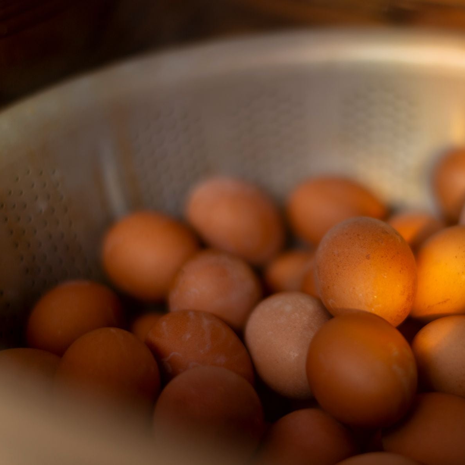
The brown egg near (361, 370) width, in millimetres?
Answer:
That'd be about 42 millimetres.
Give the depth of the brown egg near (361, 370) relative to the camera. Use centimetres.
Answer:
It's roughly 28.8 centimetres from the lens.
